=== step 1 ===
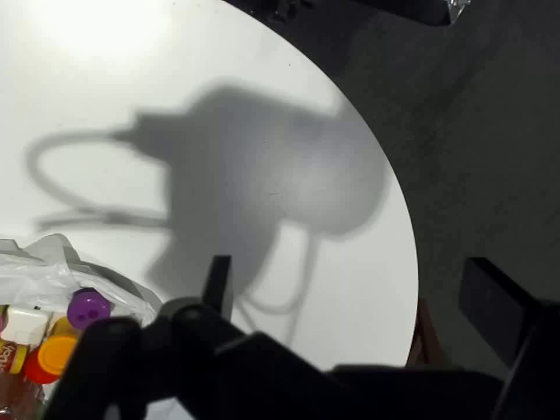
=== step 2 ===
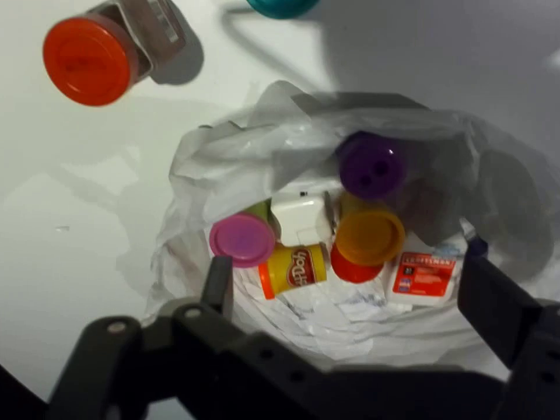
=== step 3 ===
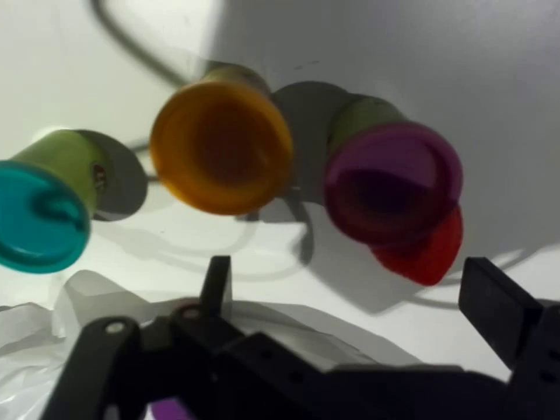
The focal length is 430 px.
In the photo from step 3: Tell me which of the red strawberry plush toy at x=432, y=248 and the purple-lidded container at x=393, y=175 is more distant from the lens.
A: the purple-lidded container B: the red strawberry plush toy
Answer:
B
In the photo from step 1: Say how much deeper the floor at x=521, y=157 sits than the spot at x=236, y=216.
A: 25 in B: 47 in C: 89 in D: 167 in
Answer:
B
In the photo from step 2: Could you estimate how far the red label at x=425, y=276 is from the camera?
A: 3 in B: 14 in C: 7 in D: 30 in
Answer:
B
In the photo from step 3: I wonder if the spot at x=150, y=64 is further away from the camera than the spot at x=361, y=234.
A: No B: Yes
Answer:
B
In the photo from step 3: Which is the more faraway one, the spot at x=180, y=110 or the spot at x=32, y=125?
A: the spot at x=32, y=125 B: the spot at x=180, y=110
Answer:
A
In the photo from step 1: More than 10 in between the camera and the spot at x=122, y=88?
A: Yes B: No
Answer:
A
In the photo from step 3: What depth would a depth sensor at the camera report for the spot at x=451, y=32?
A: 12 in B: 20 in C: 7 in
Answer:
C
